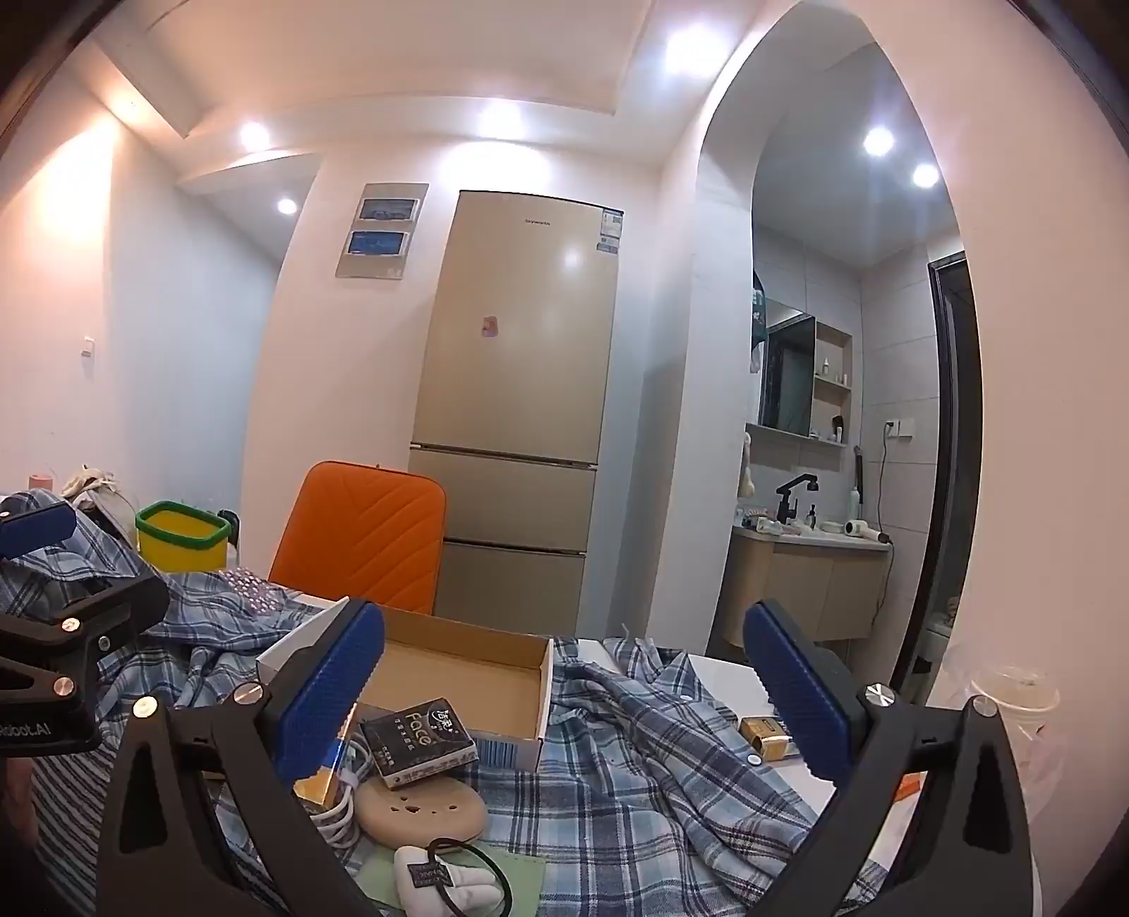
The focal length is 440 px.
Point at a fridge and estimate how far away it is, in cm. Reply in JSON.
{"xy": [519, 336], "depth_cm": 113.9}
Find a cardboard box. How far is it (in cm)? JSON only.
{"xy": [495, 676], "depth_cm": 40.6}
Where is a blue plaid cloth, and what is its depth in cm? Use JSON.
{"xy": [644, 807], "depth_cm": 23.3}
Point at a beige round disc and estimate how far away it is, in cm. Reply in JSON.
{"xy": [417, 813], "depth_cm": 17.9}
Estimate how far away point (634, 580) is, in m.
1.480
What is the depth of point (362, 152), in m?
1.497
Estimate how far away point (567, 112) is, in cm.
137.0
